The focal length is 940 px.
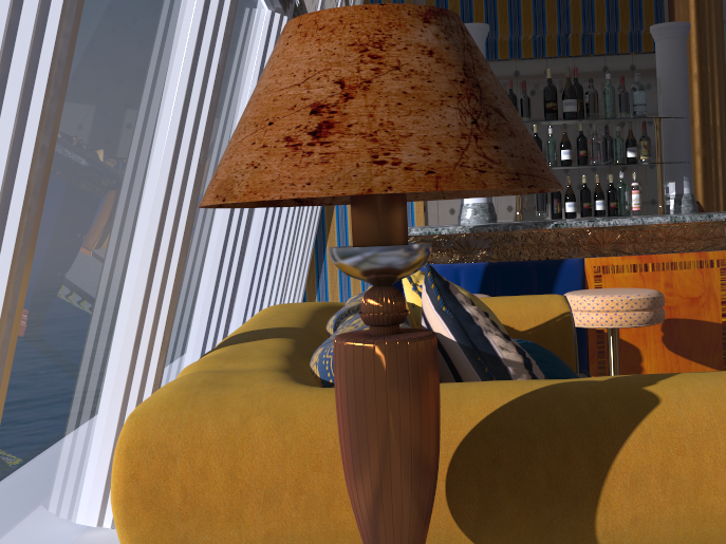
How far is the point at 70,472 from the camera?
9.28ft

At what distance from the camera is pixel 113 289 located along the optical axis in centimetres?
1999

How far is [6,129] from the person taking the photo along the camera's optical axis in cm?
167

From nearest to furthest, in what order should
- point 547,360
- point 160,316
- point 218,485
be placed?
point 218,485, point 547,360, point 160,316

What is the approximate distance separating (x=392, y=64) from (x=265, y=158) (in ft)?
0.56

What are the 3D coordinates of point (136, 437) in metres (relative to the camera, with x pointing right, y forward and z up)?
(-0.32, 1.34, -0.24)

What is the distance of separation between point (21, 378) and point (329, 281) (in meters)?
11.2

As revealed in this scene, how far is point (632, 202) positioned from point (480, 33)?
131 centimetres

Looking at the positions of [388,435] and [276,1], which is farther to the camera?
[276,1]

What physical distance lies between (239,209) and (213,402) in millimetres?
3342

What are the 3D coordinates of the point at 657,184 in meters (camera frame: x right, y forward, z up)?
(1.72, 5.45, 0.51)

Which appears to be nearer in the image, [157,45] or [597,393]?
[597,393]

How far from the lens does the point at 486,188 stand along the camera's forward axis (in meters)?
0.96

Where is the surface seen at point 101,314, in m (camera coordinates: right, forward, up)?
(-5.55, 19.96, -0.90)

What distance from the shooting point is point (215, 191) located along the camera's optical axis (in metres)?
1.05

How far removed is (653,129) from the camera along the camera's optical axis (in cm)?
553

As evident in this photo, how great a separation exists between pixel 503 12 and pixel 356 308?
889 cm

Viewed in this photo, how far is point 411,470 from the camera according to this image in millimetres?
1121

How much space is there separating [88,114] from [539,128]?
16.4 m

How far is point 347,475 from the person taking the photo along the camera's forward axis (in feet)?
3.79

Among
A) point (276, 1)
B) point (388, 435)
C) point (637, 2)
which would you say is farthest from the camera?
point (637, 2)

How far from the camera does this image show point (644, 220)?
4.02 m

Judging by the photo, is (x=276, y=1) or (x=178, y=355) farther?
(x=178, y=355)
